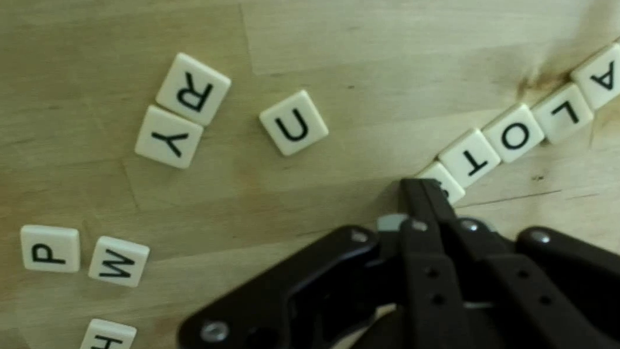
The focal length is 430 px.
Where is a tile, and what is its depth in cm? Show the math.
Location: (292, 122)
Endpoints: (281, 101), (306, 147)
Span in the image = √((306 - 281)² + (147 - 101)²) = 52 px
True span ≈ 1.9 cm
Depth = focal length · true span / span in the image = 430 · 1.9 / 52 = 15.7 cm
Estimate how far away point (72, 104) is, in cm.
14.3
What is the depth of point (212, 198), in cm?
16.5
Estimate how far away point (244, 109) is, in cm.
15.1
